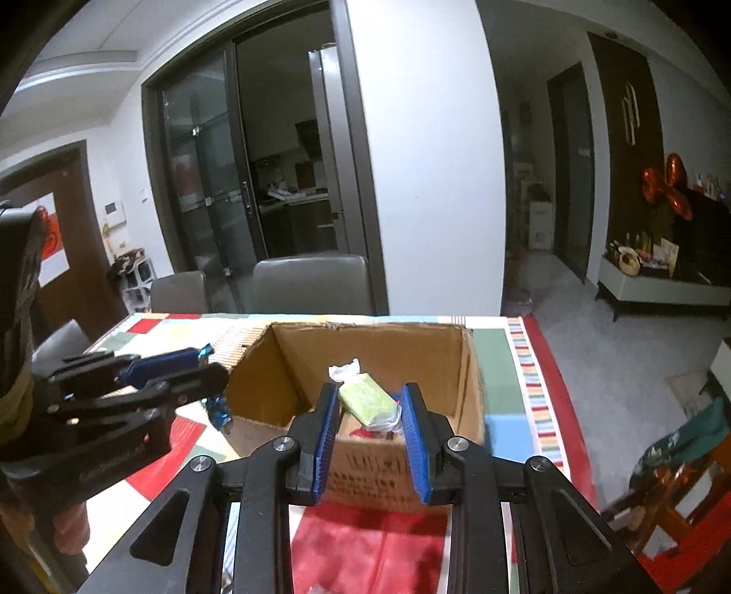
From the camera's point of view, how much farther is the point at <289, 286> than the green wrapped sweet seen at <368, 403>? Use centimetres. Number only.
62.6
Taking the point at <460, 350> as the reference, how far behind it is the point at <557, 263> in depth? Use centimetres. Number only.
226.9
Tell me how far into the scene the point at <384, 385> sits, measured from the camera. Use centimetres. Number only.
34.4
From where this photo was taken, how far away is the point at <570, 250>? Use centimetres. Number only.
243.4
